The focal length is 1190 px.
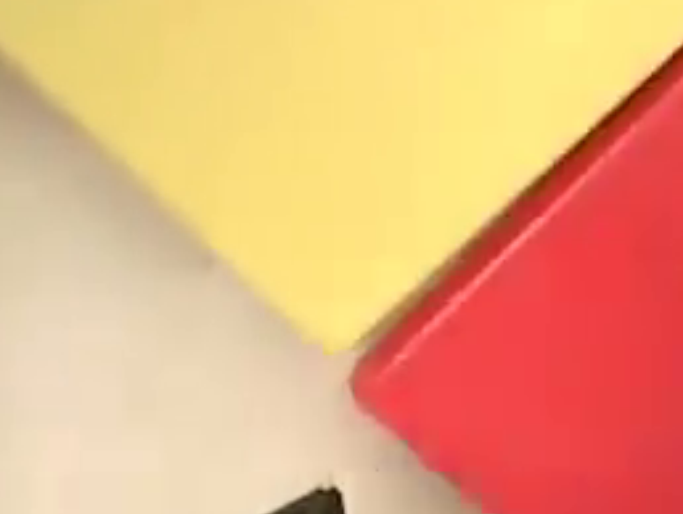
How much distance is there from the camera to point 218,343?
0.473ft

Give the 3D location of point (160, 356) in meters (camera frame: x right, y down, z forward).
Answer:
(-0.022, 0.012, 0.145)

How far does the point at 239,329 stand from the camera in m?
0.14

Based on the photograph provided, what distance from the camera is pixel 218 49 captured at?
0.12 meters

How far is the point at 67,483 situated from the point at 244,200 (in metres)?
0.05

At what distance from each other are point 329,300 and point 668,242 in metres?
0.04

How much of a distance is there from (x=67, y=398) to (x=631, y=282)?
0.07m

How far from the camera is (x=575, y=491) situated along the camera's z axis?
143mm

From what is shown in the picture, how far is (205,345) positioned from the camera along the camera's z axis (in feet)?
0.47

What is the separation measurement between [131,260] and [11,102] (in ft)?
0.07

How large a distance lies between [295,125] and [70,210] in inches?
1.13

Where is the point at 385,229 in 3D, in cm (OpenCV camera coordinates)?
(0.5, -0.3, 13.2)

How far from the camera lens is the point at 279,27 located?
0.12 meters

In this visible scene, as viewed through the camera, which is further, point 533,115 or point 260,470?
point 260,470

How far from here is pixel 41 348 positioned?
0.471 ft

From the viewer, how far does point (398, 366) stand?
0.14m

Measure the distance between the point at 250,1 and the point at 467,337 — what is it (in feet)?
0.14

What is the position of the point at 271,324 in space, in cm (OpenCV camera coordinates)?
(-0.8, 0.8, 14.4)

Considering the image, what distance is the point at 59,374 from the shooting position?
14.5 centimetres
